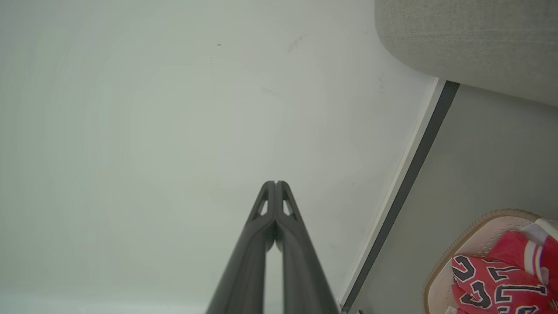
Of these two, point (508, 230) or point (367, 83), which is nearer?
point (508, 230)

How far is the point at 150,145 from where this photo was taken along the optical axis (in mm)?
559

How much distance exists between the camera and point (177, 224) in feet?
2.274

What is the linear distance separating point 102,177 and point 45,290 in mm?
683

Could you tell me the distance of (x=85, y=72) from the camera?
463 millimetres

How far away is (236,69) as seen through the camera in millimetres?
483

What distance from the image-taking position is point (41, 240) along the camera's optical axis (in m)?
0.680

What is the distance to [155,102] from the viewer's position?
0.508 metres

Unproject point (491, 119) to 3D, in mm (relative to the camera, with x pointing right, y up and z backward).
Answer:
(481, 124, -451)

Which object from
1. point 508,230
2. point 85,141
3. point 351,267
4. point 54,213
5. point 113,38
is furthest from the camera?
point 351,267

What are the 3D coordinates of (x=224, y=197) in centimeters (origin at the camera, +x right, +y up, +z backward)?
(-16.4, -7.1, -64.9)

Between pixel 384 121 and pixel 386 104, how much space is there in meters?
0.046

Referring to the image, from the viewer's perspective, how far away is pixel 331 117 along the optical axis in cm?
54.6

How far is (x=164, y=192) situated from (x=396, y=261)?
31.61 inches

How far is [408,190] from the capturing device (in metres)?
0.659

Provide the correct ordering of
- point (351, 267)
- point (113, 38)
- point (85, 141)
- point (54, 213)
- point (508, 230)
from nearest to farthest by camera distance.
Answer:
point (508, 230), point (113, 38), point (85, 141), point (54, 213), point (351, 267)

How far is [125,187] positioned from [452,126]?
93.5 cm

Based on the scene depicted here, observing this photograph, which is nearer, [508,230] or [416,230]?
[508,230]

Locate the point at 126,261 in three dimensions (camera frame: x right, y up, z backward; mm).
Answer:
(-557, -320, -764)

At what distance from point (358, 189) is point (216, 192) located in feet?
1.433

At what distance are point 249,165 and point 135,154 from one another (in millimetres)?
309

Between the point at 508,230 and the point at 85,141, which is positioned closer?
the point at 508,230

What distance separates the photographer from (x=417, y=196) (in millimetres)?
660
